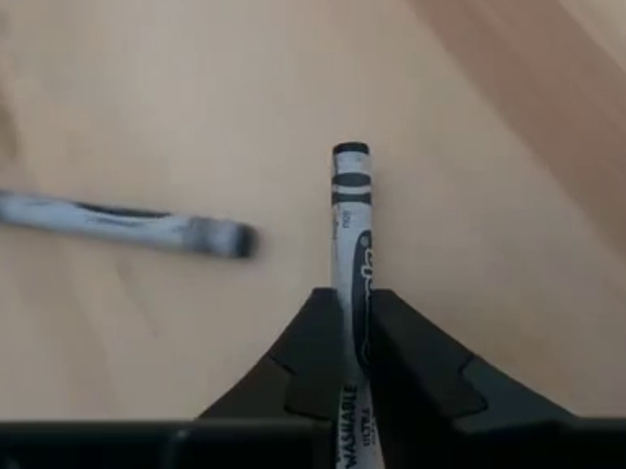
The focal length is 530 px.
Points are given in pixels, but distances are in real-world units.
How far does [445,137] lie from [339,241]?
1.53 inches

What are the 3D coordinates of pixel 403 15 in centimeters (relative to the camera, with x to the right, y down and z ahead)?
(2.3, -5.5, 13.1)

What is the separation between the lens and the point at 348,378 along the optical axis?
0.101 meters

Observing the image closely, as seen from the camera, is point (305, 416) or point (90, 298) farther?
point (90, 298)

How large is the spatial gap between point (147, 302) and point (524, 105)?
10.1 cm

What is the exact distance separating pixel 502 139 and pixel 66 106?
0.117m

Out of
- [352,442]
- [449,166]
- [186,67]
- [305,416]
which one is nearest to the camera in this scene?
[305,416]

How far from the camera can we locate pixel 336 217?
0.108 m

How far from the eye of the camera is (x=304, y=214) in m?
0.127

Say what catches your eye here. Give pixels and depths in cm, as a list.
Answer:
- grey crayon (352, 232): 10.5 cm

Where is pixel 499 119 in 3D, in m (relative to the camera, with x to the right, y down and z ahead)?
(0.043, -0.026, 0.121)

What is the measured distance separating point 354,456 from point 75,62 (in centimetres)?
12.9

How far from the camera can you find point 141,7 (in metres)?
0.149

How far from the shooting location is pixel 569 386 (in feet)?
0.353

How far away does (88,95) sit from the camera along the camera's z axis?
5.80 inches

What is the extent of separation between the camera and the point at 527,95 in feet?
0.396

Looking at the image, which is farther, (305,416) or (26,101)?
(26,101)

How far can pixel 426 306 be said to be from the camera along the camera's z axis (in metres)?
0.117
